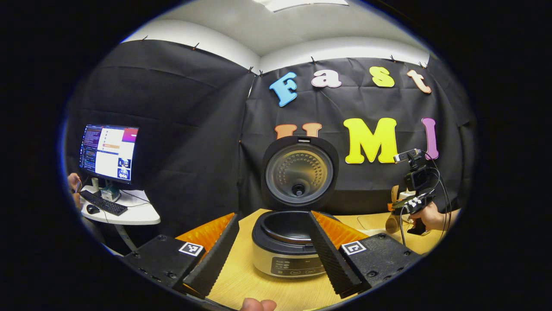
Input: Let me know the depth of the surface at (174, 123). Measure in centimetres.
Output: The depth is 61.8 centimetres.
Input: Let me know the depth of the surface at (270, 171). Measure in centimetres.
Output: The depth is 35.7 centimetres.
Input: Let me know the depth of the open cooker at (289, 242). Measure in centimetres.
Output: The depth is 18.6 centimetres.
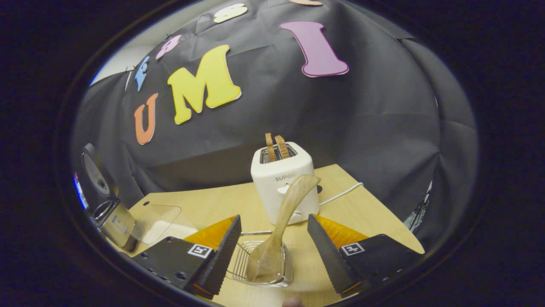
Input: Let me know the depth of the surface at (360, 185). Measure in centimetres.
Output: The depth is 34.2 centimetres.
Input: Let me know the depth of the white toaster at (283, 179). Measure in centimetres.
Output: The depth is 24.2 centimetres.
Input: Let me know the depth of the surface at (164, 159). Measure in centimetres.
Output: The depth is 57.9 centimetres.
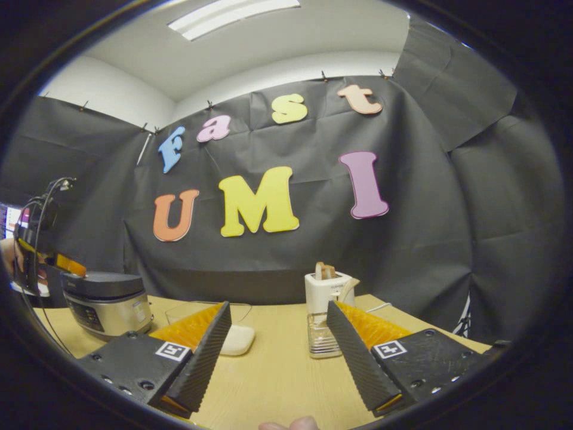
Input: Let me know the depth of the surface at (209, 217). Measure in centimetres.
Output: The depth is 88.1 centimetres.
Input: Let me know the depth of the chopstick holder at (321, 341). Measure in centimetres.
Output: The depth is 30.4 centimetres.
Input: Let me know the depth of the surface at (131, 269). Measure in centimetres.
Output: The depth is 90.5 centimetres.
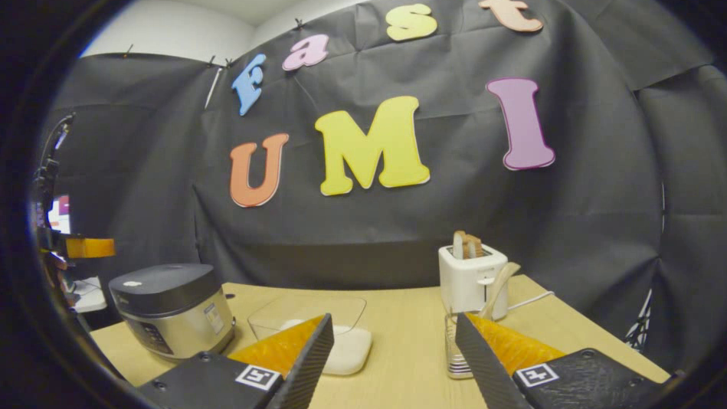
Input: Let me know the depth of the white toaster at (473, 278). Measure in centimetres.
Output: The depth is 41.9 centimetres.
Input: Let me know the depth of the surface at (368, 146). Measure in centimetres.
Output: The depth is 75.4 centimetres.
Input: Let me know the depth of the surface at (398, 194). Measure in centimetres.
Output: The depth is 71.4 centimetres.
